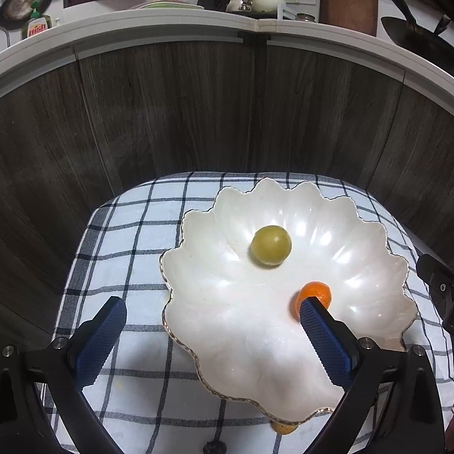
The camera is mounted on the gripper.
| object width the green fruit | 4.7 centimetres |
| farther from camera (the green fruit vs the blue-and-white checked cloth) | The green fruit |
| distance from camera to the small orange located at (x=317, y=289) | 19.4 centimetres |
